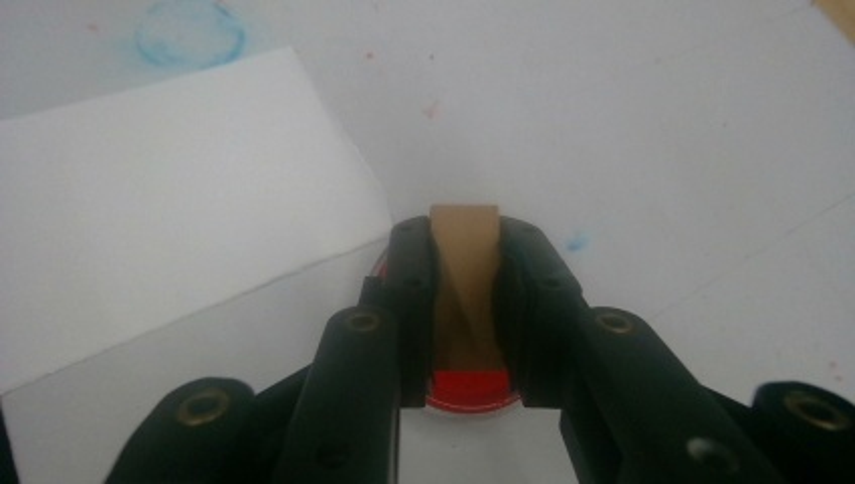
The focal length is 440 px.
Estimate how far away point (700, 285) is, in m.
0.213
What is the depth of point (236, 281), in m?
0.175
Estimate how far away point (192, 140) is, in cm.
19.2
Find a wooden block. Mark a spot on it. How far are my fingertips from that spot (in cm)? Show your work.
Where the fingertips would meet: at (461, 267), depth ≈ 11.2 cm
Wooden block: at (464, 226), depth ≈ 9.7 cm
Ahead = object depth - fingertip depth = 9.7 - 11.2 = -1.5 cm
Right of the fingertips ≈ 0.0 cm
Down from the fingertips ≈ -1.0 cm
Distance = √(ahead² + right² + down²) = √((-1.5)² + 0.0² + (-1.0)²) = 1.8 cm
